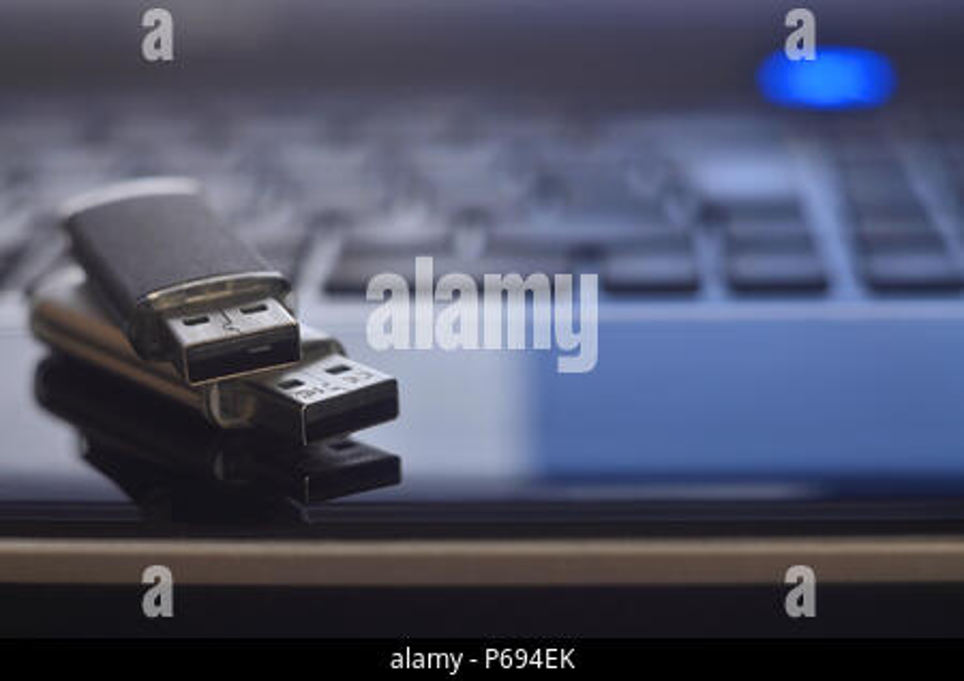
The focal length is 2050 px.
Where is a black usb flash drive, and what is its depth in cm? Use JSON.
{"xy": [183, 279], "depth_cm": 21.6}
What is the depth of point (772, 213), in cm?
27.6
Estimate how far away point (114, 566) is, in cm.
19.4
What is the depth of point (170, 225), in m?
0.229
